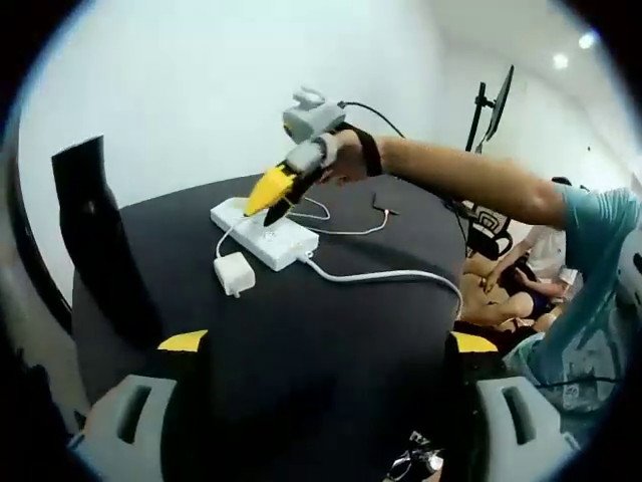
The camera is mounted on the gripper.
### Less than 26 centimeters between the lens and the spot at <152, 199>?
No.

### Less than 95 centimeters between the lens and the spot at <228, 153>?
Yes.

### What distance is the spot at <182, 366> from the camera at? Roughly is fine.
I'd estimate 6 centimeters.

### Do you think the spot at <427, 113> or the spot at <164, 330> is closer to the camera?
I'd say the spot at <164, 330>.

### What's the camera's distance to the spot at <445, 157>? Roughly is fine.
Estimated at 24 centimeters.

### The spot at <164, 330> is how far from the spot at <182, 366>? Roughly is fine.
I'd say 18 centimeters.

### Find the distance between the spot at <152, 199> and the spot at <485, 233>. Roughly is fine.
About 245 centimeters apart.

